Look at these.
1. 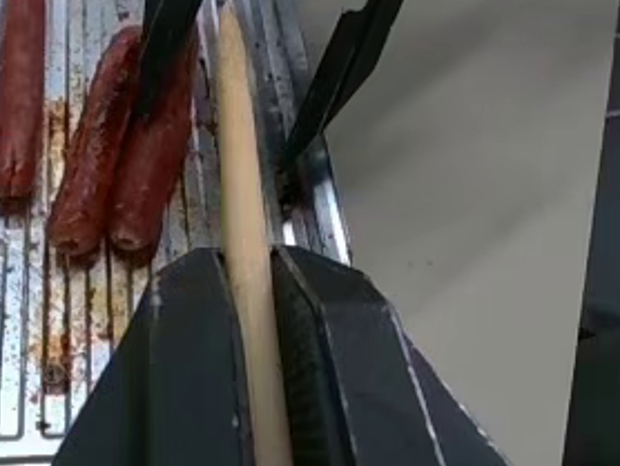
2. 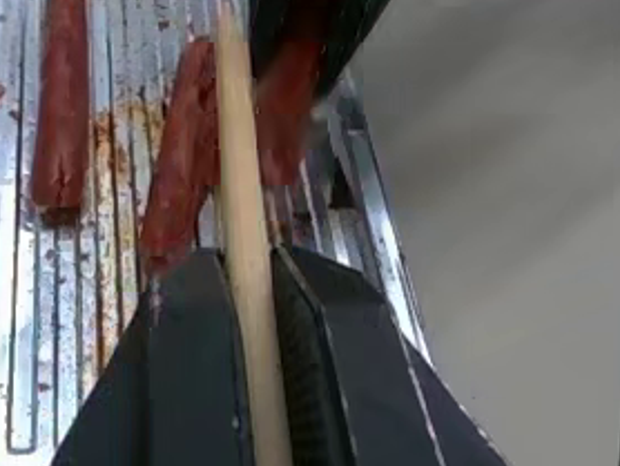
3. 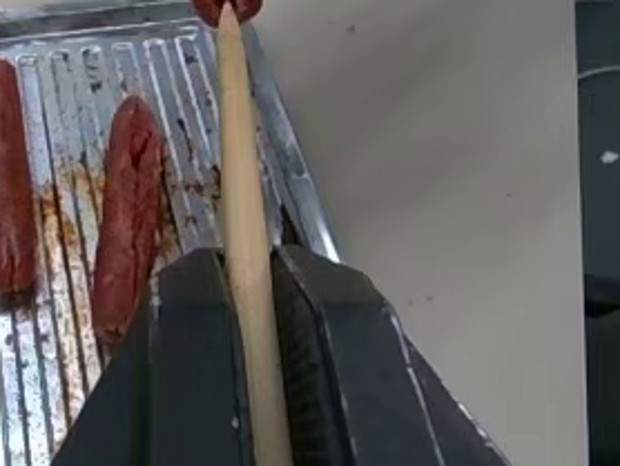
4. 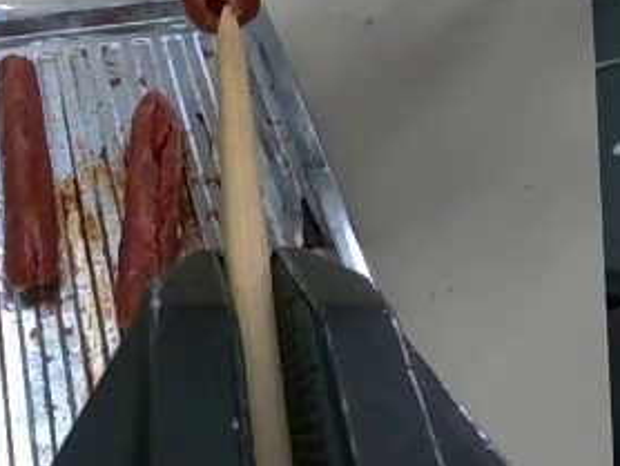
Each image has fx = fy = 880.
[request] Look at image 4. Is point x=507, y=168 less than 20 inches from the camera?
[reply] Yes.
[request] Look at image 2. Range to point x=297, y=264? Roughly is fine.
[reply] About 4 inches.
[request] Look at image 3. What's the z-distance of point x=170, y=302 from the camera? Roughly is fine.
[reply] About 3 inches.
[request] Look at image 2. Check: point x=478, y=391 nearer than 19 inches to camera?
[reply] Yes.
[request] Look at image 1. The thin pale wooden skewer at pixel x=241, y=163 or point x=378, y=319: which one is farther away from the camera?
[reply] The thin pale wooden skewer at pixel x=241, y=163.
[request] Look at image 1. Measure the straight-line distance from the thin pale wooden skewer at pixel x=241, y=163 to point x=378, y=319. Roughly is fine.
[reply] About 2 inches.
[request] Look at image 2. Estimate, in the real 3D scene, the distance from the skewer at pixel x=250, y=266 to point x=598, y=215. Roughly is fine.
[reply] About 9 inches.
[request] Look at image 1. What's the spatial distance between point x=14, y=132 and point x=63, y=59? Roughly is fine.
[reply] About 2 inches.
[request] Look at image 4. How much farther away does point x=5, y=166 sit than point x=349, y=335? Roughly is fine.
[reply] About 8 inches.
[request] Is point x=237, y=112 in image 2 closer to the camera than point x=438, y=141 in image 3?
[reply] Yes.
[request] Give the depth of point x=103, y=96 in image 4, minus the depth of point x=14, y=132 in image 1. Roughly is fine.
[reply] 2 inches.
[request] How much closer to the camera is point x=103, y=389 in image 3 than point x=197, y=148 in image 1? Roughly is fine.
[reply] 9 inches.
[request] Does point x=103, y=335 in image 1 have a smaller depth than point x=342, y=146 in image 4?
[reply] Yes.
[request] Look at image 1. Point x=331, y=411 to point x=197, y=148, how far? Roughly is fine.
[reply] About 9 inches.
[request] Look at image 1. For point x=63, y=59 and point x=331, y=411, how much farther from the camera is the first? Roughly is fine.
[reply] About 9 inches.
